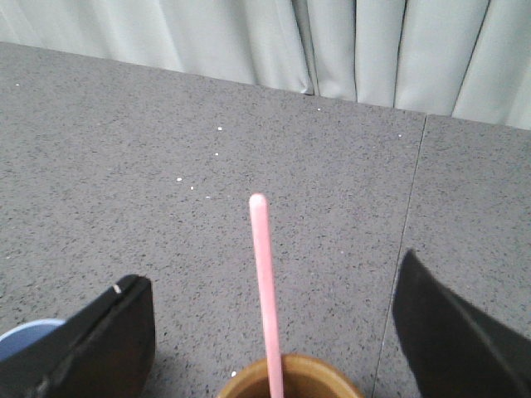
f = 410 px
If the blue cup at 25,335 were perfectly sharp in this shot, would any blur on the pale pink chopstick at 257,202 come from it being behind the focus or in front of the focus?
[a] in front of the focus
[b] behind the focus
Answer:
[a]
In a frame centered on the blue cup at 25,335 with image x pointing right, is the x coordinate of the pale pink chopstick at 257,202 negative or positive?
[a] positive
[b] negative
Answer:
[a]
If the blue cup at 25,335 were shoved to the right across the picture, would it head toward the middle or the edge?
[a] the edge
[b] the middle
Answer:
[b]
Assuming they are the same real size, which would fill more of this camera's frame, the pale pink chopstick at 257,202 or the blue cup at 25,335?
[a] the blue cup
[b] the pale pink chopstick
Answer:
[b]
